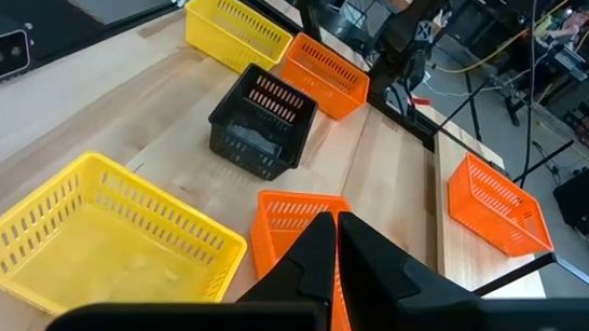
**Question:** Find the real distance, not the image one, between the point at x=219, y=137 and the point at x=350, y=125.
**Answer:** approx. 29.0 centimeters

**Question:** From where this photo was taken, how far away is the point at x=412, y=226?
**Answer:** approx. 52.7 centimeters

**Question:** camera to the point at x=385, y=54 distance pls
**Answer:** approx. 65.2 centimeters

